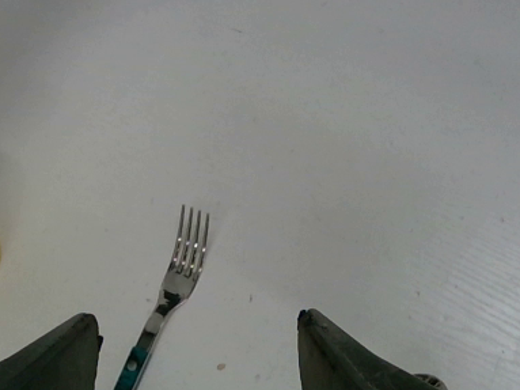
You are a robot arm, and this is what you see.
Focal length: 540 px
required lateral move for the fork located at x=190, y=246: Left.
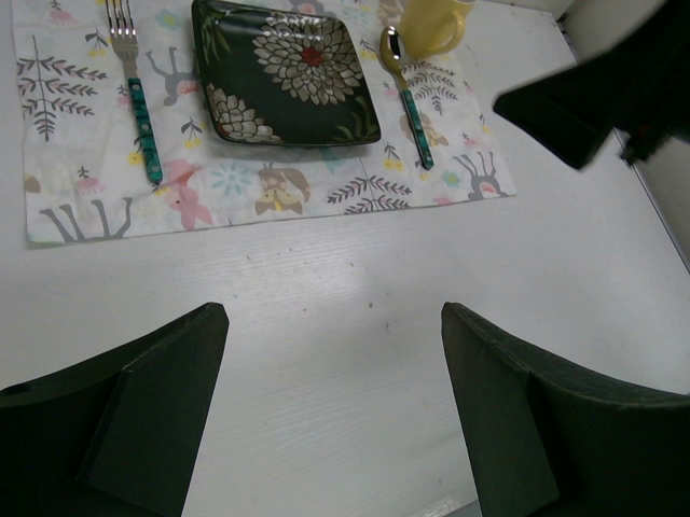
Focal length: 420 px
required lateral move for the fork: Left.
